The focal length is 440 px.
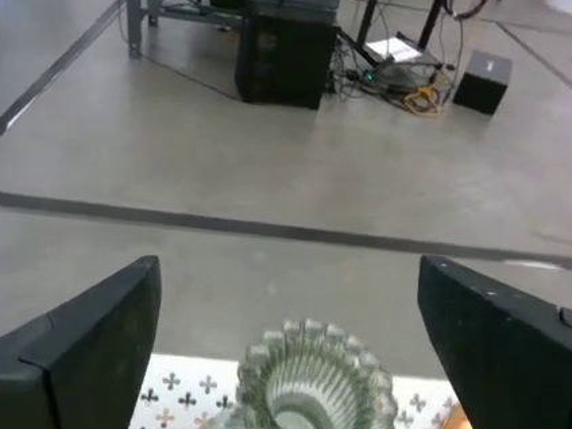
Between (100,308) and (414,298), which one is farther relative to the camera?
(414,298)

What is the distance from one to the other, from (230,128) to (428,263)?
85.07 inches

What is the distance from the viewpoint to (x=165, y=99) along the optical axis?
2.309 meters

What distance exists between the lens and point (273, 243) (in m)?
1.649

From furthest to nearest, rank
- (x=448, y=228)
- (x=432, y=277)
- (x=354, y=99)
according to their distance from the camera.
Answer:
(x=354, y=99)
(x=448, y=228)
(x=432, y=277)

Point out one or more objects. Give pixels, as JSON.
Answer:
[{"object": "clear glass holder", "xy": [304, 385]}]

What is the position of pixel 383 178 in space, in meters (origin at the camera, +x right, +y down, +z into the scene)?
(0.463, -0.172, 2.108)

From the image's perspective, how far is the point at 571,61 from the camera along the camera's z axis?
3.943m

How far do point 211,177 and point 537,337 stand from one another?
1859mm

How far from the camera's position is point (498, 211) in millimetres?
2071

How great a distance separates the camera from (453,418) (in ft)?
0.655

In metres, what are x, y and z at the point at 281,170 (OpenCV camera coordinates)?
(-0.025, -0.203, 2.009)

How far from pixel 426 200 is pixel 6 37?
8.660 feet

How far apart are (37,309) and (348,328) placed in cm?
96.5

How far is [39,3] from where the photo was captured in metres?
3.035

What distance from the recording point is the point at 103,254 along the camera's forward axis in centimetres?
146.1

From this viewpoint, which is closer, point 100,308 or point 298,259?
point 100,308

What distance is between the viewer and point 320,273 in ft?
5.189
